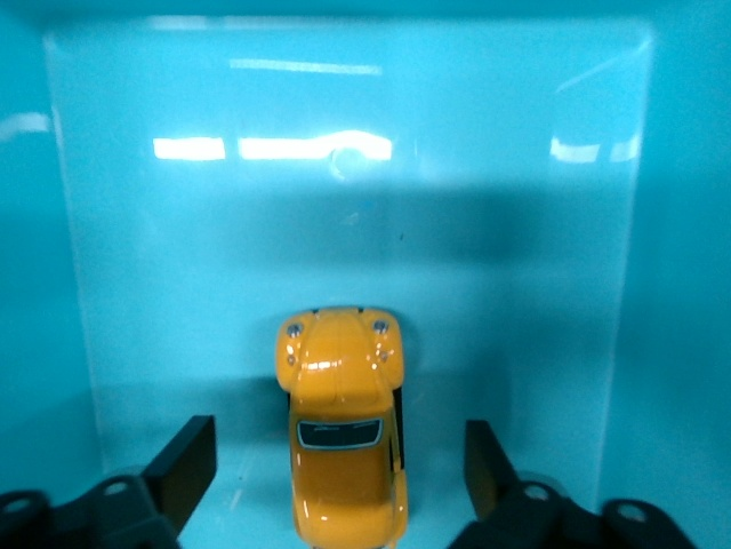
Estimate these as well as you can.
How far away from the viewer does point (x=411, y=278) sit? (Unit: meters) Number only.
0.179
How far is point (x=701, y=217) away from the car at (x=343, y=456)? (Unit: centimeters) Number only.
14.5
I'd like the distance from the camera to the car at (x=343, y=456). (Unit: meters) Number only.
0.158
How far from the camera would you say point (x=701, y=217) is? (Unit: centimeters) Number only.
14.2
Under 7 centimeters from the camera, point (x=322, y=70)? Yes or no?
no
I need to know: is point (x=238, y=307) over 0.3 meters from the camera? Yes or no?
no
